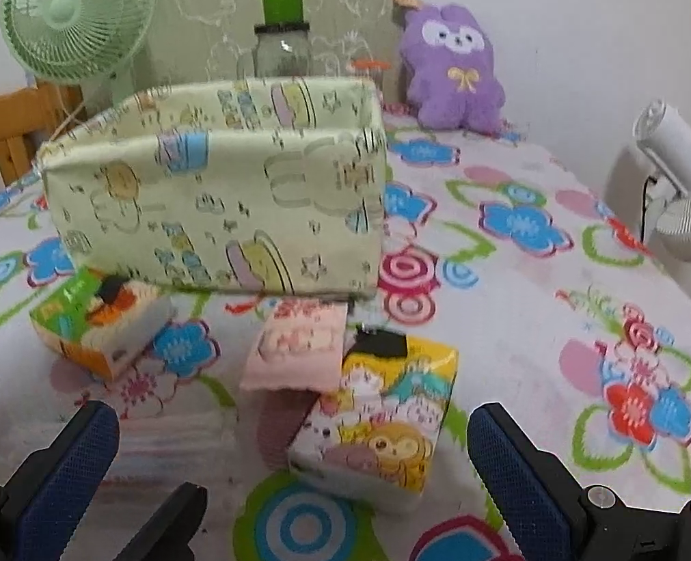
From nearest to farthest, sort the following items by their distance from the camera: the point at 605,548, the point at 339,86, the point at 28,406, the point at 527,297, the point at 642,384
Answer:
1. the point at 605,548
2. the point at 28,406
3. the point at 642,384
4. the point at 527,297
5. the point at 339,86

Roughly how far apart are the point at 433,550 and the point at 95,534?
0.128 meters

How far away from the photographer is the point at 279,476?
15.1 centimetres

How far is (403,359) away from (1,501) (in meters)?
0.149

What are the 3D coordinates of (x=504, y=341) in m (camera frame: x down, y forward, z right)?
(0.032, 0.213, 0.086)

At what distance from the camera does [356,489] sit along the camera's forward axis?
13.5cm

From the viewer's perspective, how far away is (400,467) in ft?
0.430

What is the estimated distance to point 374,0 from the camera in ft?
1.776

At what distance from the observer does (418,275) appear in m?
0.261

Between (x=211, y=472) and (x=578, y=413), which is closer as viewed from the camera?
(x=211, y=472)

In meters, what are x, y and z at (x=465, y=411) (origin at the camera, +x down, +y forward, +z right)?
(0.058, 0.179, 0.055)

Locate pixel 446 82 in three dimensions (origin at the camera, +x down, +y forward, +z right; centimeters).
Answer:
(-25.4, 49.2, 13.7)

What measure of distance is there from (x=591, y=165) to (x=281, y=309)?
0.750 m

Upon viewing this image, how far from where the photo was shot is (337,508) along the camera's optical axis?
141 millimetres

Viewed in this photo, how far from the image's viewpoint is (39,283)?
0.808 ft

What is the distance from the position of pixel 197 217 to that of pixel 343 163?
0.081 metres

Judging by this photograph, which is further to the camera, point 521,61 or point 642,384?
point 521,61

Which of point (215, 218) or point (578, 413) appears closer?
point (578, 413)

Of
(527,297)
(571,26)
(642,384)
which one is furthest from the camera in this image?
(571,26)

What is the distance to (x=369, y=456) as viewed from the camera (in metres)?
0.135

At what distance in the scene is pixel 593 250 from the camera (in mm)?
292

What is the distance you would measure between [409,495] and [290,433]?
0.061 meters

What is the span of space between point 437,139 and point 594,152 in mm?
429
